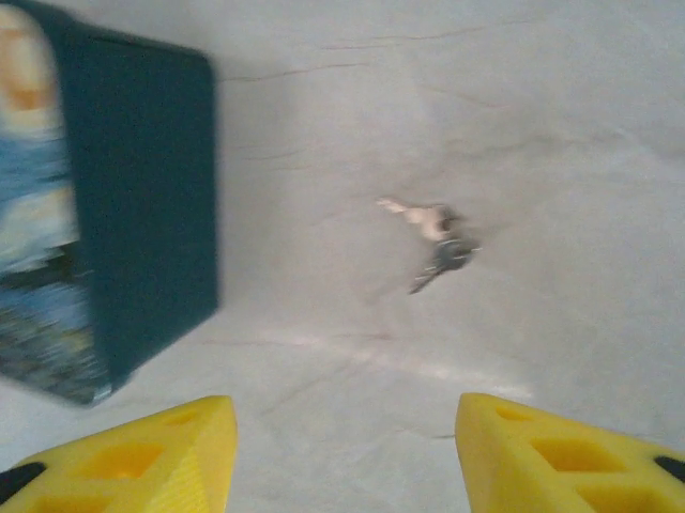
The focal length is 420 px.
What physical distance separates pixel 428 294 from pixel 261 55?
4.55 inches

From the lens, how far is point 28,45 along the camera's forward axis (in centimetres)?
10.6

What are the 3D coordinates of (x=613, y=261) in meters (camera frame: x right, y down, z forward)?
(0.096, 0.001, 0.144)

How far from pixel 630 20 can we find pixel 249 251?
0.523ft

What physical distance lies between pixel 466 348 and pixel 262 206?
0.105 m

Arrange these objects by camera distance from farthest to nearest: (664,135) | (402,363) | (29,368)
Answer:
(402,363) > (29,368) > (664,135)

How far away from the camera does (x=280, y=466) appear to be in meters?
0.229

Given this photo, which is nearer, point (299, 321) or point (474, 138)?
point (474, 138)

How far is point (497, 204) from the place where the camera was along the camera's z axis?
152 millimetres

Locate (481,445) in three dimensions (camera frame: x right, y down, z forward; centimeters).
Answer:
(2.7, 3.5, 7.7)

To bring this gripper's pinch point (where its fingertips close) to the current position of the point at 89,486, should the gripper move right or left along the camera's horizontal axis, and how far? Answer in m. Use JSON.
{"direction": "left", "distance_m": 0.036}

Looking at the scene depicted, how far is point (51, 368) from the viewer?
0.476 feet

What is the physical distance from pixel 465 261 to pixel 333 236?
0.054 m

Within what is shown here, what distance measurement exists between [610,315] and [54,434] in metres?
0.348

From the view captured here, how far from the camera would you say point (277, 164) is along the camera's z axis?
0.574 ft

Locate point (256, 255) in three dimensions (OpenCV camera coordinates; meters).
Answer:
(-0.037, -0.001, 0.192)

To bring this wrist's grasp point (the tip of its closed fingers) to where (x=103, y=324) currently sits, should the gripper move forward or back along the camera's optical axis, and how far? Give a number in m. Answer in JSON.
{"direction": "forward", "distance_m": 0.045}

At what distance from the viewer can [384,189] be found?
164 millimetres

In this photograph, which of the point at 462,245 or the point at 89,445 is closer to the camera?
the point at 89,445

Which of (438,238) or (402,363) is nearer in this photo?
(438,238)

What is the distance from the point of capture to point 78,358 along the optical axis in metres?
0.138

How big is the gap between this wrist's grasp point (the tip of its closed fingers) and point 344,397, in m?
0.112

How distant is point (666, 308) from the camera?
0.143 m

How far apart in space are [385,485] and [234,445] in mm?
145

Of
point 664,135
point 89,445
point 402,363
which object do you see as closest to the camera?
point 89,445

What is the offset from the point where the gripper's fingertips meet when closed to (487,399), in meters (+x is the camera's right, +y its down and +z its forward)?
(0.029, -0.006, -0.008)

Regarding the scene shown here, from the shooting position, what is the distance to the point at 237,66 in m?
0.168
